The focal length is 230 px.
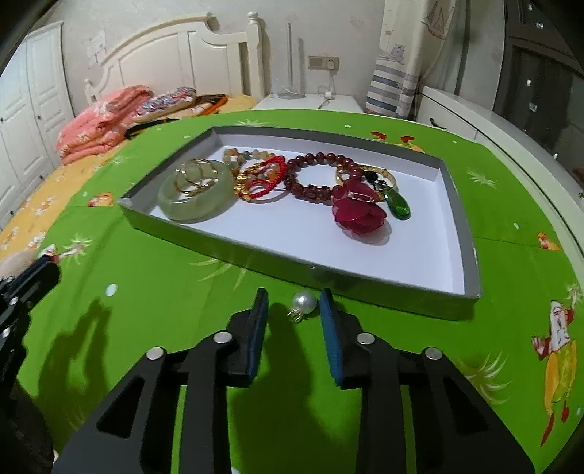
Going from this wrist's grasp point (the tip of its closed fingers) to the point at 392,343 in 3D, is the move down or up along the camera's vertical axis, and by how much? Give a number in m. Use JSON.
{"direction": "down", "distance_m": 0.025}

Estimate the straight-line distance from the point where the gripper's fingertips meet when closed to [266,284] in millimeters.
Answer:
26

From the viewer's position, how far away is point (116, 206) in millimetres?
212

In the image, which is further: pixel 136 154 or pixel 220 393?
pixel 136 154

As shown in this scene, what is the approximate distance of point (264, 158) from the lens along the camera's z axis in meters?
0.244

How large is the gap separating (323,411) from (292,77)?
4.674 ft

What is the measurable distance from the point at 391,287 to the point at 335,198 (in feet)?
0.284

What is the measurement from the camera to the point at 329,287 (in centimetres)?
13.2

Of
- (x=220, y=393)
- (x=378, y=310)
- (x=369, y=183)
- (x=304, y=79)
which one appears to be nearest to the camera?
(x=220, y=393)

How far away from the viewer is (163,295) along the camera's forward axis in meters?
0.139

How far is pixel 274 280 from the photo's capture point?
14.8cm

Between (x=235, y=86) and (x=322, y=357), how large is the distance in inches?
57.28

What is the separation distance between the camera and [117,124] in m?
0.869

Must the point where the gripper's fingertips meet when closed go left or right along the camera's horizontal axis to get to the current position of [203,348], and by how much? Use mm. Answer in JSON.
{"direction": "left", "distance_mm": 33}

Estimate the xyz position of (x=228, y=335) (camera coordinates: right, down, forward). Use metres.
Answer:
(-0.024, 0.035, 0.076)

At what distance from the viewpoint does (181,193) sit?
0.695ft

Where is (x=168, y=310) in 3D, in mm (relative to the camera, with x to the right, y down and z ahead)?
(-85, 48, 132)

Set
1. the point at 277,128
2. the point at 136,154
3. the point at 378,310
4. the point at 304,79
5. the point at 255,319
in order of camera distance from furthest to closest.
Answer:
the point at 304,79 → the point at 136,154 → the point at 277,128 → the point at 378,310 → the point at 255,319

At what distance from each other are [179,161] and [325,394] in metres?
0.265

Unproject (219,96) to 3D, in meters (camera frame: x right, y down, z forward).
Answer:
(-0.424, -0.826, 1.044)

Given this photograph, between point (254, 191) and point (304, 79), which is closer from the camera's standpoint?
point (254, 191)

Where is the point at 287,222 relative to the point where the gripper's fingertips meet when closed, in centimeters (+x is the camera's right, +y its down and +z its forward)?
(-0.6, -5.1, 5.1)

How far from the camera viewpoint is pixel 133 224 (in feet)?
0.588

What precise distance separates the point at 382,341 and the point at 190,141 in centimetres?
28.0

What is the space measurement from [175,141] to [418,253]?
0.391m

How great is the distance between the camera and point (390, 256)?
0.509 feet

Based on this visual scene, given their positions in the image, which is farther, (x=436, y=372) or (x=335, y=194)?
(x=335, y=194)
